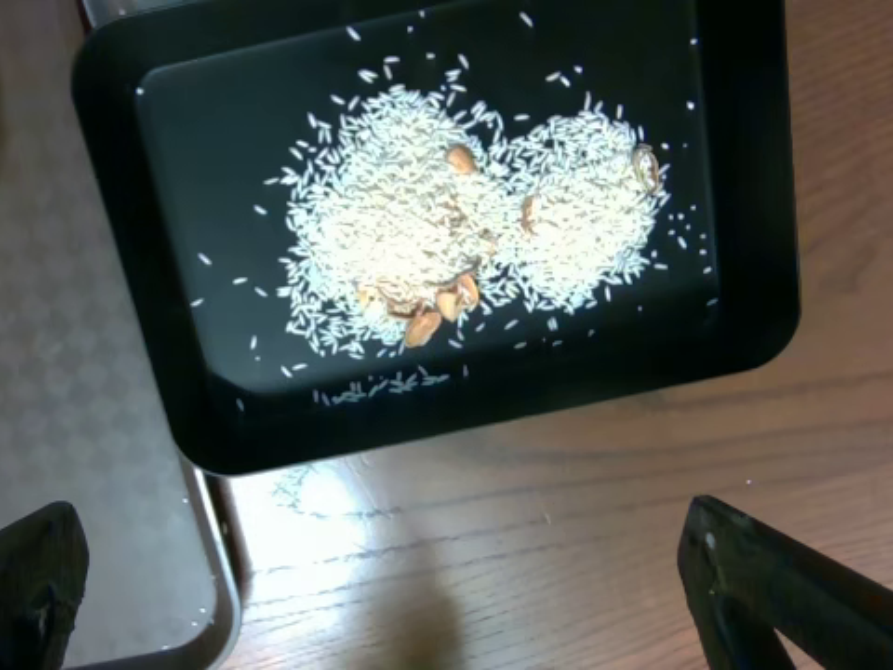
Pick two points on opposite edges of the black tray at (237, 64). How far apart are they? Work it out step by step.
Physical size ≈ 28.0 cm
Edges: (121, 258), (787, 124)
Size in the image = √((787 - 121)² + (258 - 124)²) = 679 px
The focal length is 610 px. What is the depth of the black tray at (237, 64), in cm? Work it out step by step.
Depth = focal length · physical size / size in the image = 610 · 28.0 / 679 = 25.2 cm
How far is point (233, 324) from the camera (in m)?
0.29
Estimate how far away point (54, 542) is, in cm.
9.0
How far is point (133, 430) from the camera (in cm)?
29.5
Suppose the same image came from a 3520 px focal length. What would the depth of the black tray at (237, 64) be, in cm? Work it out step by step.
Depth = focal length · physical size / size in the image = 3520 · 28.0 / 679 = 145.2 cm
